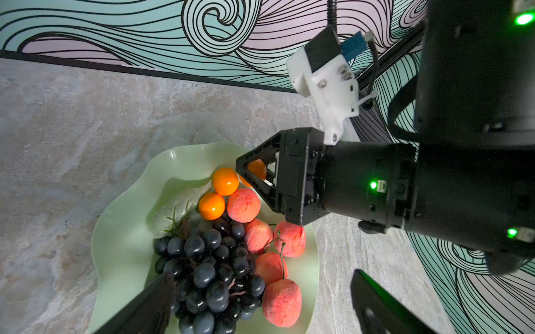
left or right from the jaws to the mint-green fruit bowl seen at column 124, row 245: left
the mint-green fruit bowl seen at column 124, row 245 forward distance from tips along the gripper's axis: 1.9 inches
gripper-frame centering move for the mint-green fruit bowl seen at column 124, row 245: left: 4.3 inches, down: 1.1 inches
